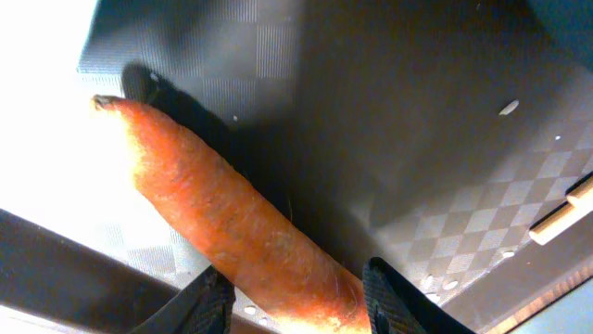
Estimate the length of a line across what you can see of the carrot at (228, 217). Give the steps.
True size ≈ 2.1 cm
Opposite edges: (199, 250), (254, 189)
Size in pixels = √((254 - 199)² + (250 - 189)²) = 82 px
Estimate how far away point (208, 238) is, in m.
0.07
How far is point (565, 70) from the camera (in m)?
0.10
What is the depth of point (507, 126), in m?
0.10
